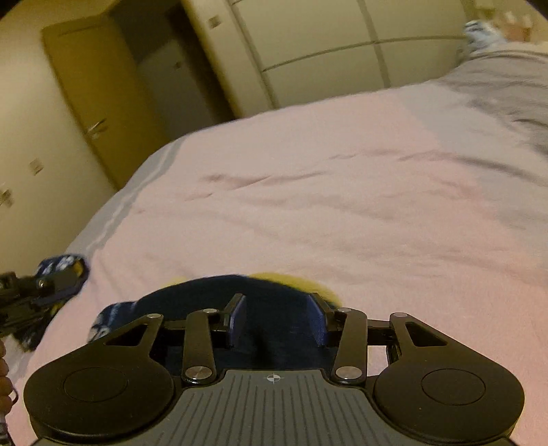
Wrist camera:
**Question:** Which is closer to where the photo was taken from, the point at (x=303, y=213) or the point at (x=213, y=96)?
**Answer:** the point at (x=303, y=213)

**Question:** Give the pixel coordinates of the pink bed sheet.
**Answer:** (x=308, y=191)

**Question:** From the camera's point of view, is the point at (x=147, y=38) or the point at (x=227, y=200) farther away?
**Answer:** the point at (x=147, y=38)

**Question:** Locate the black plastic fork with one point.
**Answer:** not found

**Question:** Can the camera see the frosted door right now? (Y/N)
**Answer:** N

